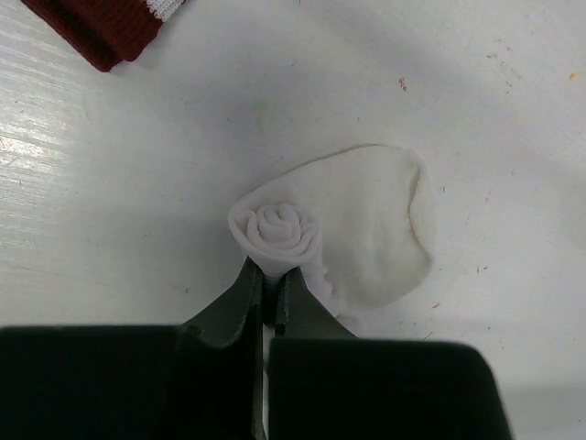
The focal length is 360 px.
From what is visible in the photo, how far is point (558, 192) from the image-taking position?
0.746ft

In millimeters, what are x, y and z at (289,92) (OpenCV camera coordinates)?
(-1, -50, 138)

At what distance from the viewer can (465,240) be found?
217 mm

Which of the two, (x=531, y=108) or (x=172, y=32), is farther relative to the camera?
(x=531, y=108)

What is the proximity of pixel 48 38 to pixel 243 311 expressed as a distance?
0.099 meters

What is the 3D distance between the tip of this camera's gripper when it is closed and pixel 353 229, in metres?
0.048

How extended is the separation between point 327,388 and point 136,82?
120mm

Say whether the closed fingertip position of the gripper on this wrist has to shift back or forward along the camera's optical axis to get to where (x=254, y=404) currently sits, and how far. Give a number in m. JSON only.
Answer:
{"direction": "back", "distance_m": 0.079}

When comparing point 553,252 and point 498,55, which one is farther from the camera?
point 553,252

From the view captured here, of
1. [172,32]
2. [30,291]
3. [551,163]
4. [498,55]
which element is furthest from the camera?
[551,163]

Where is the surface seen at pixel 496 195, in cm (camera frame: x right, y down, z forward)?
(12.0, -1.6, 20.8)

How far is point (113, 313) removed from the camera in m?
0.154

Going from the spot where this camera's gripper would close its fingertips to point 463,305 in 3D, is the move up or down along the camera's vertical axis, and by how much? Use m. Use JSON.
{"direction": "down", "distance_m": 0.040}

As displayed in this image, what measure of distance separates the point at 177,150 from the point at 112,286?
6.4cm

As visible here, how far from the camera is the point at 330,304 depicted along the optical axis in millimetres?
194

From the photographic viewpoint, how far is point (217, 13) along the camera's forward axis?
4.64 inches

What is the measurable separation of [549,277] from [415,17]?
0.233 m

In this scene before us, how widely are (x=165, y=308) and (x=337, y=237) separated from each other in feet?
0.285

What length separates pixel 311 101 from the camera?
143 millimetres

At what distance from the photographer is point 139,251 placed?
0.146m

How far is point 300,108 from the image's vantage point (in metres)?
0.143

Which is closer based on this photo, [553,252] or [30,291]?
[30,291]

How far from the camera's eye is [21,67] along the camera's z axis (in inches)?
4.19

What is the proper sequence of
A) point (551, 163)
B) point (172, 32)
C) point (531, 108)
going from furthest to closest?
point (551, 163) > point (531, 108) > point (172, 32)

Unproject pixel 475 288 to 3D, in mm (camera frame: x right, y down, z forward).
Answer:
(126, 45, 243)

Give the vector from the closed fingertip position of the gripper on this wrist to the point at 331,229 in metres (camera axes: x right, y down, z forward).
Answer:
(0.025, -0.014, 0.023)

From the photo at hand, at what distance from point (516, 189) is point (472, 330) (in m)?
0.115
